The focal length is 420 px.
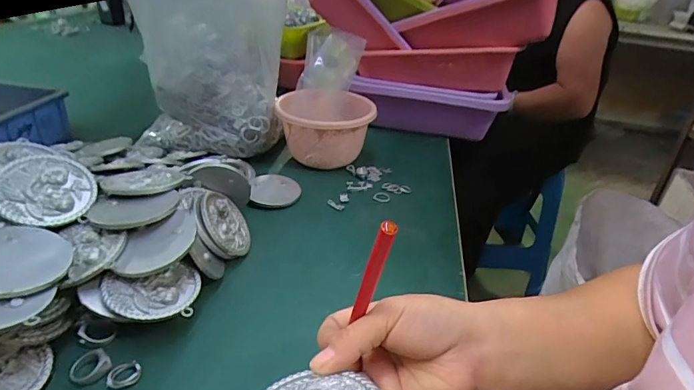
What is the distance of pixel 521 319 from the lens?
0.885 ft

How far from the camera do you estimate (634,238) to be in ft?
3.15

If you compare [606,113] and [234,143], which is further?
[606,113]

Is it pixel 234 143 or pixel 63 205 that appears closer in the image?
pixel 63 205

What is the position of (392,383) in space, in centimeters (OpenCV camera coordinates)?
(2.9, 11.9, 26.9)

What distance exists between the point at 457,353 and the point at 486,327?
2.6 cm

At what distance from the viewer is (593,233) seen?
971 millimetres

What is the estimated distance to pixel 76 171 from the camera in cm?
42.0

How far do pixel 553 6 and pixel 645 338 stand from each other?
507 millimetres

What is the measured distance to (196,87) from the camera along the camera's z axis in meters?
0.60

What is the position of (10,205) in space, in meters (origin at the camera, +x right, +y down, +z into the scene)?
(-0.282, 0.008, 0.376)

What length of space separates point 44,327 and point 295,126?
1.170ft

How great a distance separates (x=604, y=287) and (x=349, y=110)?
1.603 ft

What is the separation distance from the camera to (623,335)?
271 millimetres

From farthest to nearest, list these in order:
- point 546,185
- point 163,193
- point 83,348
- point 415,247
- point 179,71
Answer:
point 546,185
point 179,71
point 415,247
point 163,193
point 83,348

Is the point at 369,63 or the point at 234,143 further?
the point at 369,63

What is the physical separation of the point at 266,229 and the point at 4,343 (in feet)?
0.85

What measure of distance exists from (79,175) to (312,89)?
0.35m

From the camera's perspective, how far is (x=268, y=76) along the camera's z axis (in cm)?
70.5

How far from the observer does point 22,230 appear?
36.6 centimetres

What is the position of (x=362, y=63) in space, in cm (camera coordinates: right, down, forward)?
(2.7, -21.6, 69.4)

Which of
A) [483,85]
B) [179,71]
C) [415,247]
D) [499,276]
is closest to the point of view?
[415,247]

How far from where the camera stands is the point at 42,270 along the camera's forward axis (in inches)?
13.21
